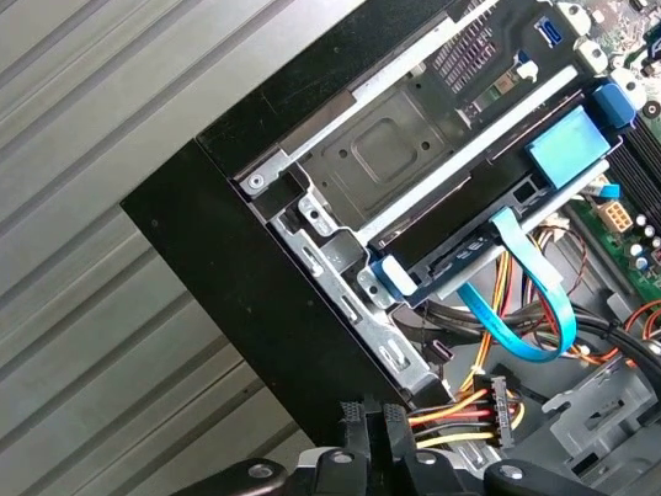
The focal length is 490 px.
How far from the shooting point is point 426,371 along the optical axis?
17.5 cm

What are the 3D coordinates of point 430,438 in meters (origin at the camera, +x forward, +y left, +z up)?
(0.167, -0.034, -0.066)

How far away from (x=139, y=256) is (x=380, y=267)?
0.227m

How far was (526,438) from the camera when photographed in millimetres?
309

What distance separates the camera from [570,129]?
0.179m

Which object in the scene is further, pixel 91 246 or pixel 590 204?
pixel 91 246

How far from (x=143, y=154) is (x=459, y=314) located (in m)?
0.238

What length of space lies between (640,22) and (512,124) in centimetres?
21.3

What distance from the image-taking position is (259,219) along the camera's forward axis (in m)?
0.167

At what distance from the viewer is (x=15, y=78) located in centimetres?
34.0

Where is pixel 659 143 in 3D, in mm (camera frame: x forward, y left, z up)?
(309, -216, 69)

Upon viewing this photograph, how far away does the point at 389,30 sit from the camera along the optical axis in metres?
0.163

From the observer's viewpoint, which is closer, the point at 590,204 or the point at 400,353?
the point at 400,353

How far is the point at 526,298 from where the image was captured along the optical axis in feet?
0.994

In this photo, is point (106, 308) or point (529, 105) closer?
point (529, 105)

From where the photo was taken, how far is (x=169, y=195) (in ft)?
0.548

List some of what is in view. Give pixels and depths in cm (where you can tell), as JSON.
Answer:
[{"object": "blue data cable", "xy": [532, 351]}, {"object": "disk", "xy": [449, 243], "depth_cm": 18.7}]

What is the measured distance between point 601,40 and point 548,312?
0.191m
